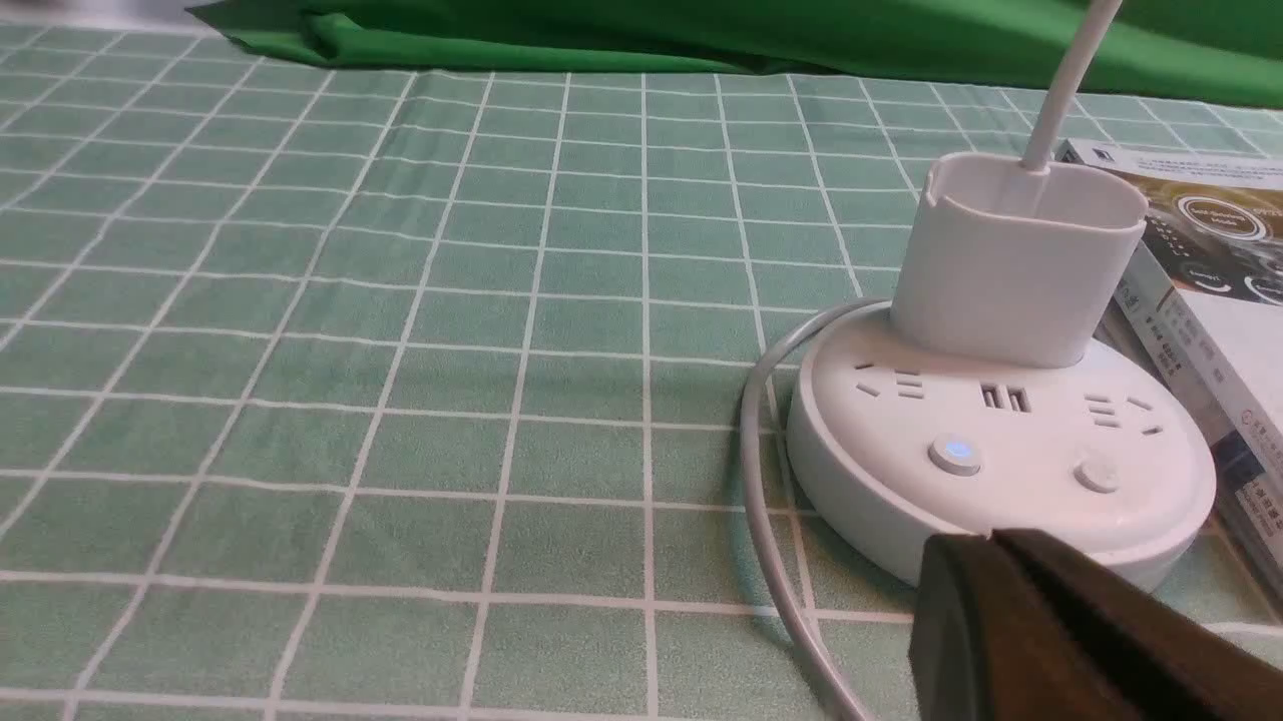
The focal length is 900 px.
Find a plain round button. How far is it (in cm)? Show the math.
Location: (955, 454)
Edge pixels: (931, 443), (979, 467)
Span in the image = √((979 − 931)² + (467 − 443)²) = 54 px
True span ≈ 1.6 cm
Depth = focal length × true span ÷ span in the image = 900 × 1.6 ÷ 54 = 26.7 cm
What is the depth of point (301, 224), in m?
0.427
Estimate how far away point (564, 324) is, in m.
0.377
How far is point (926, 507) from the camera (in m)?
0.267
